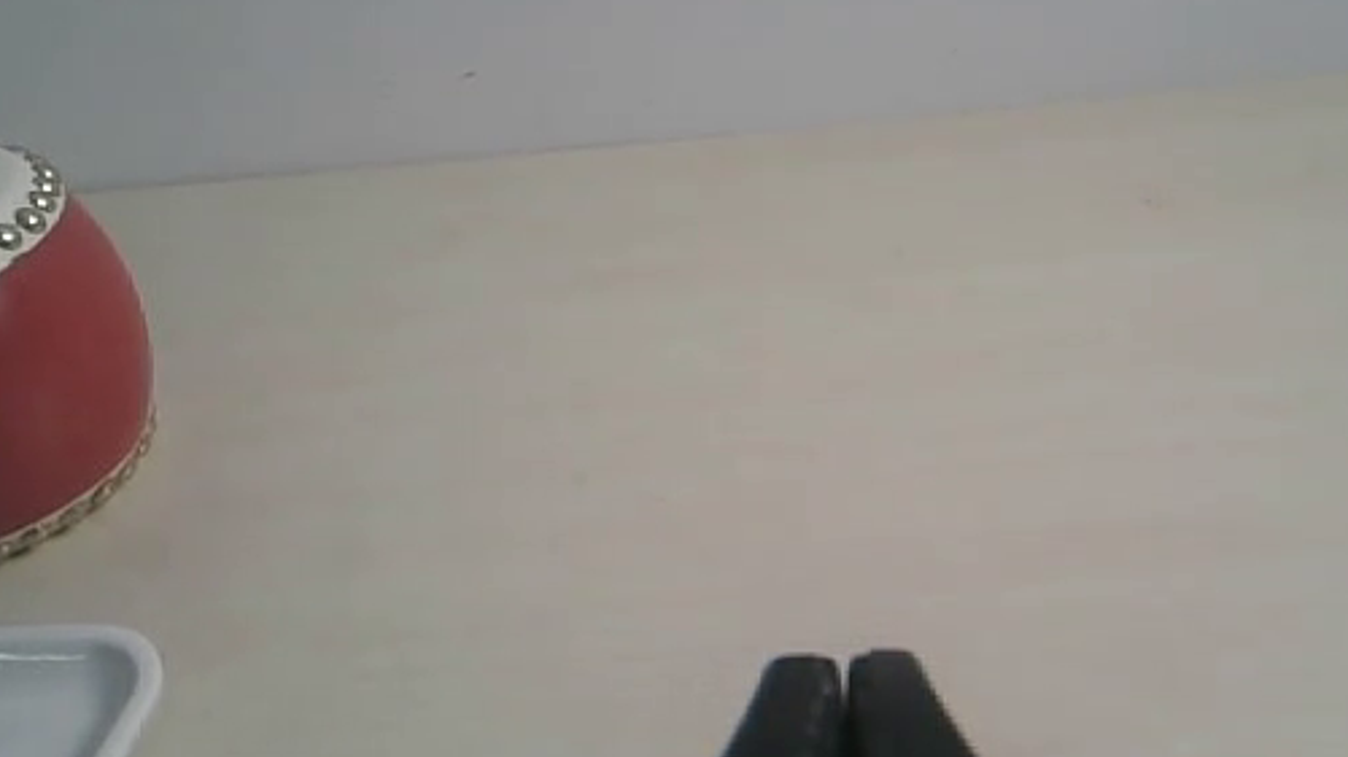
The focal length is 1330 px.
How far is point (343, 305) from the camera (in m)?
0.563
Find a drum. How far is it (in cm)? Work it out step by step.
Pixel: (57, 343)
Edges: (59, 173), (59, 532)
Size in pixels = 532 - 173 = 359 px
Real size ≈ 11.9 cm
Distance = focal length · real size / size in pixels = 1330 · 11.9 / 359 = 44.1 cm
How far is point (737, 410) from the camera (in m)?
0.482
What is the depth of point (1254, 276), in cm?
54.3
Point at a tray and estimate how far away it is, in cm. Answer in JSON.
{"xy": [57, 693], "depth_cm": 37.7}
